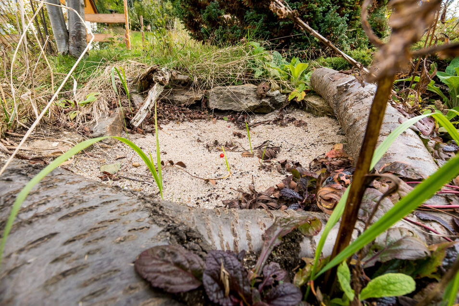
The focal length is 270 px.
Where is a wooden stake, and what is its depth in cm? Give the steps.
Position in the image: (142, 29)
Endpoints: (141, 15), (143, 44)
Apparent span = √((143 - 141)² + (44 - 15)²) = 29 px
True span ≈ 46.6 cm
Distance from the camera = focal length × true span / apparent span = 270 × 46.6 / 29 = 433.9 cm
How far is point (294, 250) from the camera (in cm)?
99.0
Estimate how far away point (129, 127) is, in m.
2.422
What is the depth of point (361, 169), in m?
0.760
